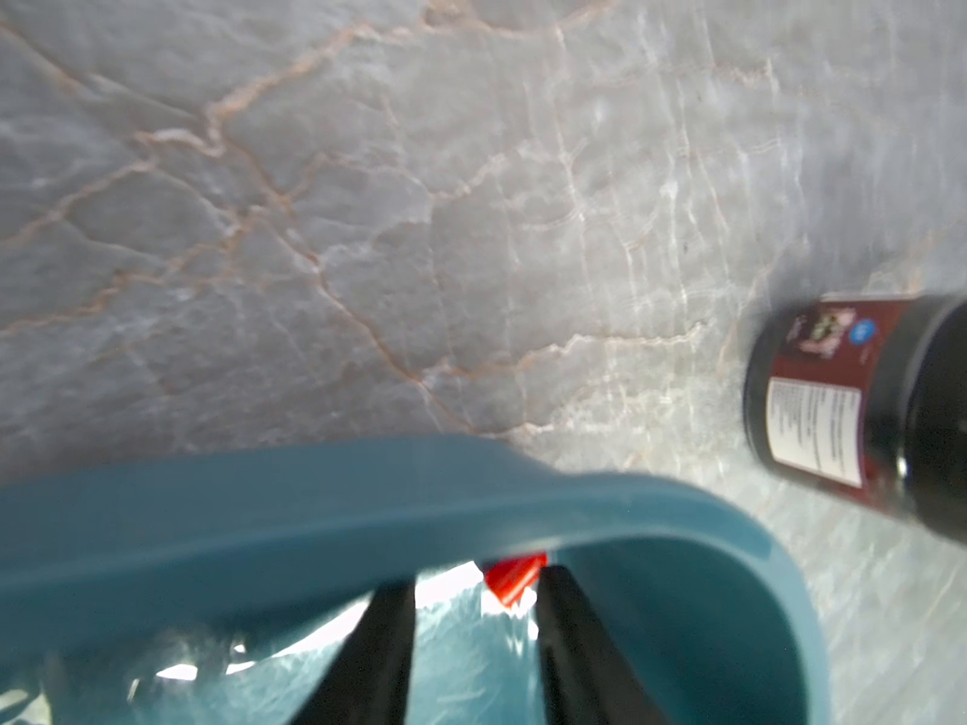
What's the forward offset of the small black round canister from the fingertips along the tool axis? Give it in centimeters.
~3.2 centimetres

is the small black round canister more right than the gripper fingers
yes

In this camera frame, is the small black round canister above or below where the gripper is pointing, i.e. should it move up or down?
up

